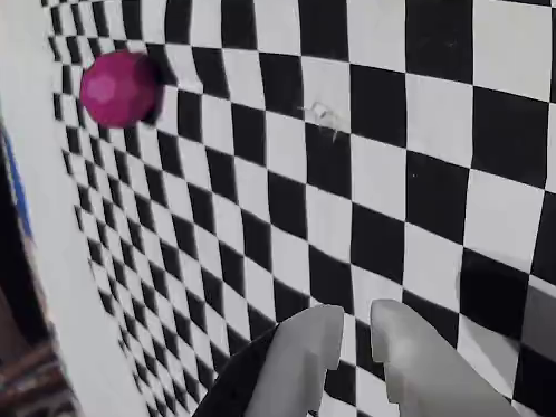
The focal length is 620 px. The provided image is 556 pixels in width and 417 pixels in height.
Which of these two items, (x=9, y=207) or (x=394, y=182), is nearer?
(x=394, y=182)

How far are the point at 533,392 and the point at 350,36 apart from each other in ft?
0.342

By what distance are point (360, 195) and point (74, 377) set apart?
1.925ft

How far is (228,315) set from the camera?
0.862 ft

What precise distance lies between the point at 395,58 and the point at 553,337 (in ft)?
0.254

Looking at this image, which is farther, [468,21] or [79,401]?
[79,401]

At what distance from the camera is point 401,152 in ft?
0.502

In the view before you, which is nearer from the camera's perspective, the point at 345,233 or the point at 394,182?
the point at 394,182

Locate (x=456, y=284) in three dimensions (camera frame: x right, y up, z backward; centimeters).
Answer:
(4.5, -1.9, -15.0)

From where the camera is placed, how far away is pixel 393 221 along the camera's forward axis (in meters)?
0.162

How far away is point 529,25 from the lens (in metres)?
0.111

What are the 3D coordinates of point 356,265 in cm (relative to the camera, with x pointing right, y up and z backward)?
(2.3, -1.7, -18.0)

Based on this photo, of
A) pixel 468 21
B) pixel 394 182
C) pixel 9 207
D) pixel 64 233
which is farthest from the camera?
pixel 9 207

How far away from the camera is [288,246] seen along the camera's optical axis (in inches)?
8.14

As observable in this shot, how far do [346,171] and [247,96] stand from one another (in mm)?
50

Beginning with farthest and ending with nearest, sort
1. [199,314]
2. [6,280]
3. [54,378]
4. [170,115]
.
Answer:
[54,378] > [6,280] > [199,314] > [170,115]

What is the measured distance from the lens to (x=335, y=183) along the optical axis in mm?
178

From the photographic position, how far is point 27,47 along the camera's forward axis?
414 millimetres

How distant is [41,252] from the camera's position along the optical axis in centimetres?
56.2

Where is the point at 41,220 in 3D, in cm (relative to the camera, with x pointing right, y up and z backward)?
(-21.5, -1.1, -51.6)

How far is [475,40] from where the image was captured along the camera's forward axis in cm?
12.4

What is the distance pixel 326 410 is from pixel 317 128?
0.111 meters

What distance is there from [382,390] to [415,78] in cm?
10.5
